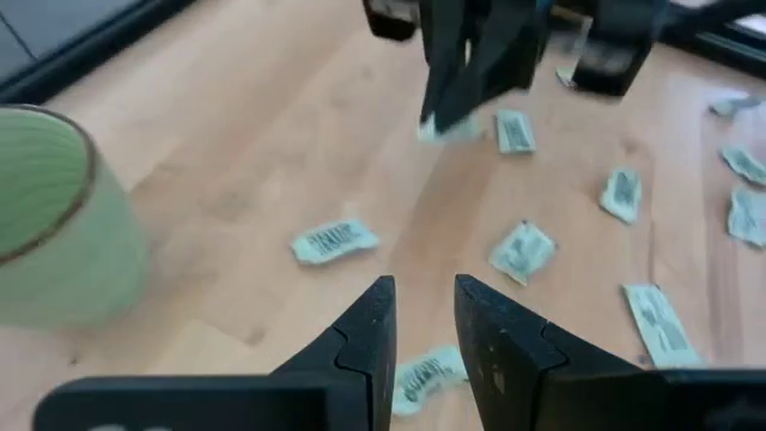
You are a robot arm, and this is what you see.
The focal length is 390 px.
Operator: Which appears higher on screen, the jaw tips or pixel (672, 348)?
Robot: The jaw tips are higher in the camera image.
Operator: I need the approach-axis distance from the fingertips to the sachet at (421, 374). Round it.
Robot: The sachet at (421, 374): 9 cm.
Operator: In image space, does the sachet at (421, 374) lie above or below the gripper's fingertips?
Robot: The sachet at (421, 374) appears below the gripper's fingertips in the photo.
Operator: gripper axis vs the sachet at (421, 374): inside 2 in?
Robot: Nope
